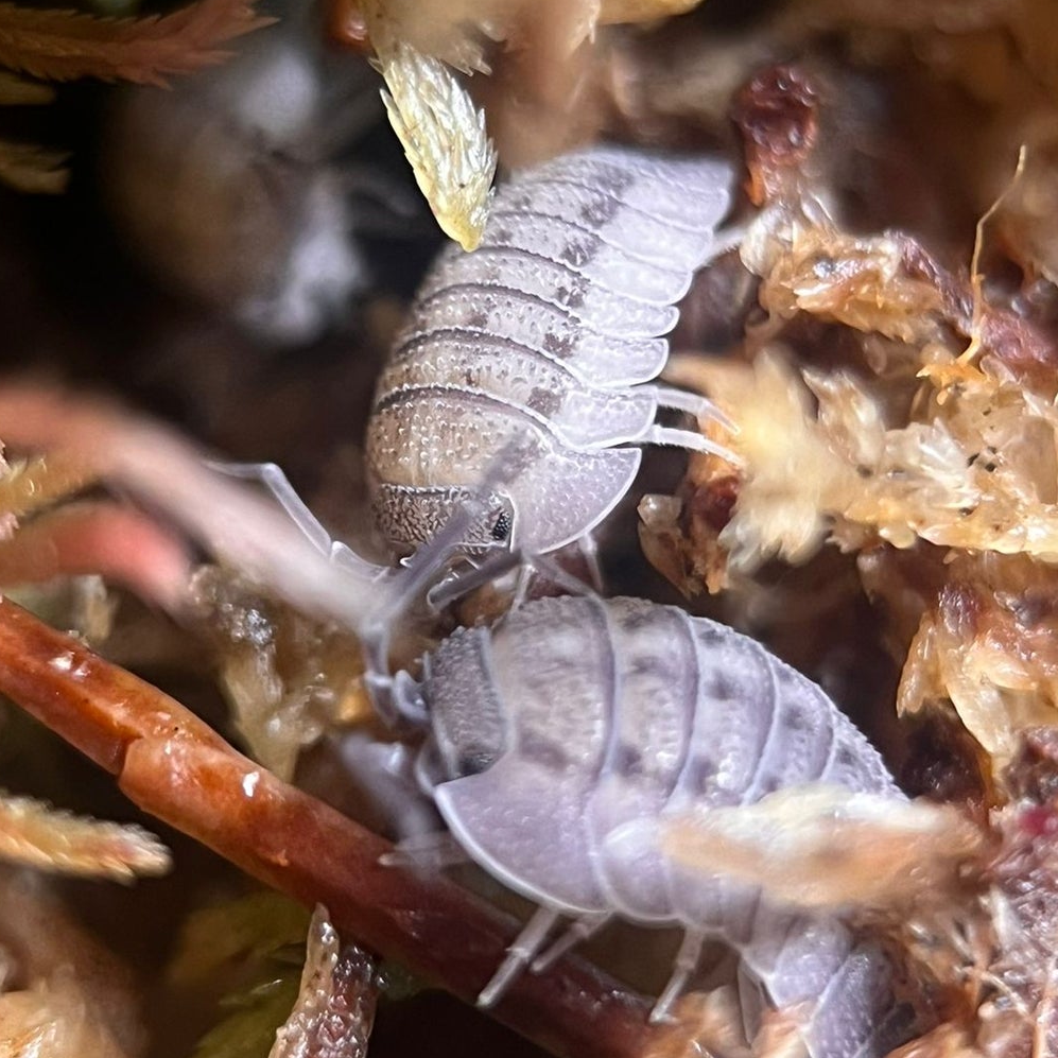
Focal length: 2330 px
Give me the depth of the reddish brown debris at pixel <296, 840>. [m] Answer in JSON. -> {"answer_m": 0.039}
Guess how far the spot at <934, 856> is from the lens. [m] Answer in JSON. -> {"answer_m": 0.038}
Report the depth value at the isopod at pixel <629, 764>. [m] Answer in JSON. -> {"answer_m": 0.043}
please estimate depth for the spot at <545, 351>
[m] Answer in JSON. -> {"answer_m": 0.049}
